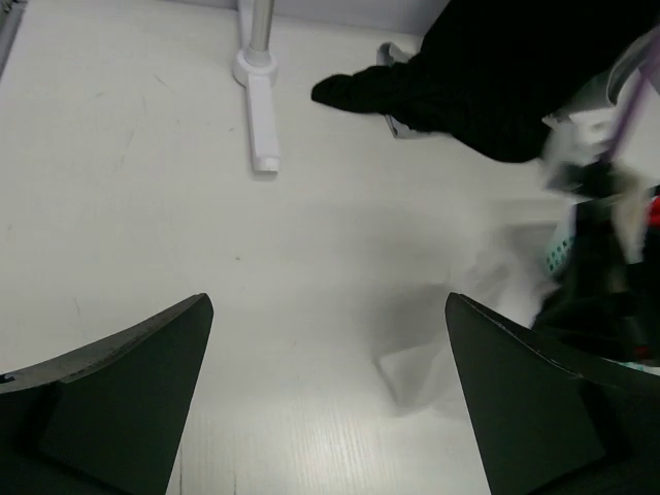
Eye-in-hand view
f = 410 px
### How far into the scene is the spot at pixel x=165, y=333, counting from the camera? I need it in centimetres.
Approx. 10.9 centimetres

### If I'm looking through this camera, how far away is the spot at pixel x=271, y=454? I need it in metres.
Approx. 0.342 metres

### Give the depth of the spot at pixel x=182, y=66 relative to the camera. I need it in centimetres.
Approx. 54.3 centimetres

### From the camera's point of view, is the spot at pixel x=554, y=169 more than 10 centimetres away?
Yes

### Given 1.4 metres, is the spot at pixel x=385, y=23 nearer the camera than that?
Yes

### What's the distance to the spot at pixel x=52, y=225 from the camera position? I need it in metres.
Approx. 0.397 metres

